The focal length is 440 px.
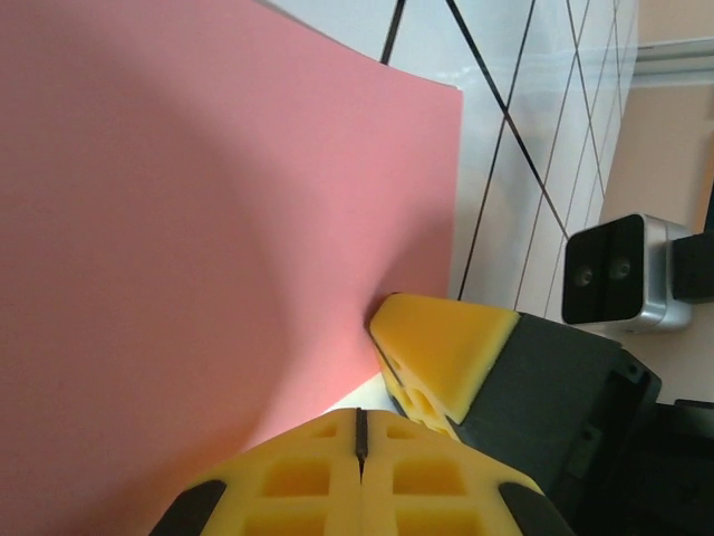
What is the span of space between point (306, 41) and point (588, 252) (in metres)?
0.14

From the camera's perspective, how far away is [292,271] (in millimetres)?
107

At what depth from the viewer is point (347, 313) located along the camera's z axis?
0.424 ft

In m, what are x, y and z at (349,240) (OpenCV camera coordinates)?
(-0.001, -0.008, 0.124)

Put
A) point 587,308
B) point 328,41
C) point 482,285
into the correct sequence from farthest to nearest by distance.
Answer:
point 482,285 > point 587,308 > point 328,41

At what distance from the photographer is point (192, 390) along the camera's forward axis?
8.9 cm

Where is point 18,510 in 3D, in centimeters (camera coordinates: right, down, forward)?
(-5.1, 3.7, 6.7)

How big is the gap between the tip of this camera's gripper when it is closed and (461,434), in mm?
34

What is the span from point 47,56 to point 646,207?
67.1 centimetres

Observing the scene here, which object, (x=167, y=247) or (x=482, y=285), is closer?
(x=167, y=247)

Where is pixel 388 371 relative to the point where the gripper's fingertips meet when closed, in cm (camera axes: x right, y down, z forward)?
(0.9, -0.2, 4.7)

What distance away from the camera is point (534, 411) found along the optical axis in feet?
0.38

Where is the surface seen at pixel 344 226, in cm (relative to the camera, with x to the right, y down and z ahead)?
(-0.3, -1.2, 12.0)

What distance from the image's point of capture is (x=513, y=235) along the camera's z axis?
251 millimetres

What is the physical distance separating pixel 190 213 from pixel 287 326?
0.127ft

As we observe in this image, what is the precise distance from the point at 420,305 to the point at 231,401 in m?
0.06

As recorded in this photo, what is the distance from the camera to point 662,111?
597 millimetres

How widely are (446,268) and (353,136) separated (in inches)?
3.27

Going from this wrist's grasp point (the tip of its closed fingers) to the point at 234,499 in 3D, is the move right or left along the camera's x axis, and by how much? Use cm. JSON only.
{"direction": "left", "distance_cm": 1.8}

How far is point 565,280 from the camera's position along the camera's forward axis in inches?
7.60

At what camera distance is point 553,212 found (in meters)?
0.33

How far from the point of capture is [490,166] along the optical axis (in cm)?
20.2

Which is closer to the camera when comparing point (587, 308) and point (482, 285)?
point (587, 308)

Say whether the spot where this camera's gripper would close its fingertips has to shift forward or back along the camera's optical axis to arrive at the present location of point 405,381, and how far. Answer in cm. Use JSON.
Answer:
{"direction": "forward", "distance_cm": 3.6}

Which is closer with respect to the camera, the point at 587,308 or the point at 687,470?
the point at 687,470

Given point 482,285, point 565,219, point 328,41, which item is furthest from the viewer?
point 565,219

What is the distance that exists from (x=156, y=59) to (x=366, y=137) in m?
0.06
